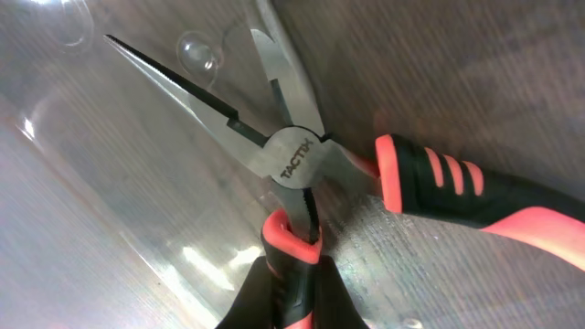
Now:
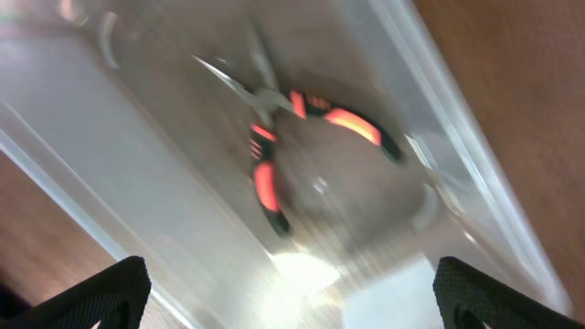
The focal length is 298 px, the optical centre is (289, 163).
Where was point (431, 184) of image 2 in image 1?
out of view
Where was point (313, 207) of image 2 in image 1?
out of view
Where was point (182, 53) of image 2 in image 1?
[95, 26]
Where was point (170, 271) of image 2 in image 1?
out of view
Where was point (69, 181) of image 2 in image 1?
out of view
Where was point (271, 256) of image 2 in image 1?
out of view
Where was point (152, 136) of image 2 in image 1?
[75, 196]
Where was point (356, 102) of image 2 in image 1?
[563, 172]
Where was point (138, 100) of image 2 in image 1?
[36, 127]
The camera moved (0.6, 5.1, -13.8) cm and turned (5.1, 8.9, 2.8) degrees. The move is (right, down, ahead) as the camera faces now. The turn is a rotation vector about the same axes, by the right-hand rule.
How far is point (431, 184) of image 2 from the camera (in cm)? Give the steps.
In image 1: out of view, so can't triangulate
Estimated depth ~ 23.8 cm
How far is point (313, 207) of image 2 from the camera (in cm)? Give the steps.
In image 1: out of view, so can't triangulate
Estimated depth ~ 25.4 cm
